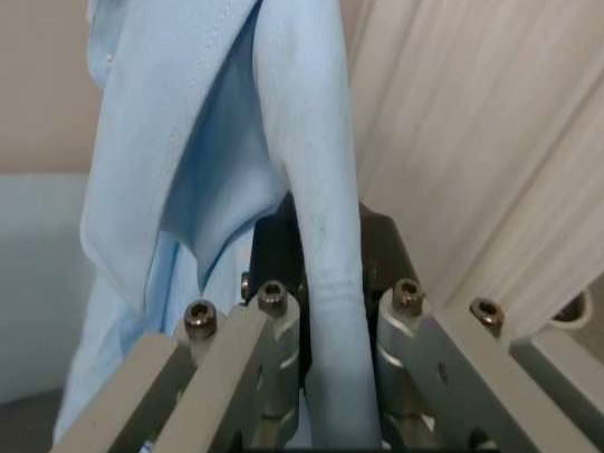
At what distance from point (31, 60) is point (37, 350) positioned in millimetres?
433

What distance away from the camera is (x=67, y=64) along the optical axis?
566 millimetres

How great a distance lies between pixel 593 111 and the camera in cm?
43.9

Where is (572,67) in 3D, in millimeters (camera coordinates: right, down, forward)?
(325, -144, 447)

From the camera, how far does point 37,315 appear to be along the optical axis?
66.4cm

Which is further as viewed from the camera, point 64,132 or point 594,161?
point 64,132

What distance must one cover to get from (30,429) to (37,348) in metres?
0.14

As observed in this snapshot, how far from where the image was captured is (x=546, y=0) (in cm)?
45.5

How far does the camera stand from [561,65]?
0.46 m

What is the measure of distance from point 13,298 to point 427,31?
31.44 inches

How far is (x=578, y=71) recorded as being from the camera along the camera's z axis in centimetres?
44.3

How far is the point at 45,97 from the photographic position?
57.7cm

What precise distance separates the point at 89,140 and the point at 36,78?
0.375 ft

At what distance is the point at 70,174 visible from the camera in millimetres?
644

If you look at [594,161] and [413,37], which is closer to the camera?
[594,161]

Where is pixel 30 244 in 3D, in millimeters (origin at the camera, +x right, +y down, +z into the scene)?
(-465, 24, 591)

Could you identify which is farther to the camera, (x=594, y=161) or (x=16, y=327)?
(x=16, y=327)
